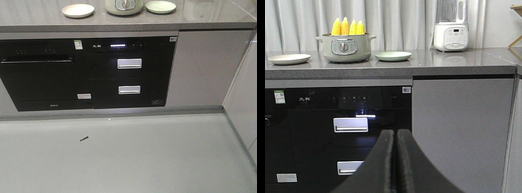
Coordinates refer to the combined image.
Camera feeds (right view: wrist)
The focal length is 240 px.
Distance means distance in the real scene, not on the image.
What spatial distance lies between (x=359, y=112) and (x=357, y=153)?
221 mm

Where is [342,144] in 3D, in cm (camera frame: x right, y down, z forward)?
(-25.2, 24.0, 119.8)

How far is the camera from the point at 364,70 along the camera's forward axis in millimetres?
1064

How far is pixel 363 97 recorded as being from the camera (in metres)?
1.118

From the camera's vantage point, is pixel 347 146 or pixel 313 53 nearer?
pixel 347 146

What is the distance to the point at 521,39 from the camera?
1609 mm

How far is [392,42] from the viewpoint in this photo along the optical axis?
1663 mm

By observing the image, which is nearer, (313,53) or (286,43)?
(313,53)

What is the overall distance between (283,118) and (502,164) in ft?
3.600

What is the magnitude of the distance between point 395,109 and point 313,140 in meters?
0.435

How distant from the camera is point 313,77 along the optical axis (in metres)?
1.084

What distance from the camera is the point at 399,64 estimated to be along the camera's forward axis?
1.129 m

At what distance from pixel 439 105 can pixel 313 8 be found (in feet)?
3.594

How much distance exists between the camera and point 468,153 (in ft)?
3.933

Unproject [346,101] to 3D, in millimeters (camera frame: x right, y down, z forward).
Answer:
(-219, 24, 1125)

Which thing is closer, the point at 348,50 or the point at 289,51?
the point at 348,50

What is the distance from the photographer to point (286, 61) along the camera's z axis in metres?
1.136
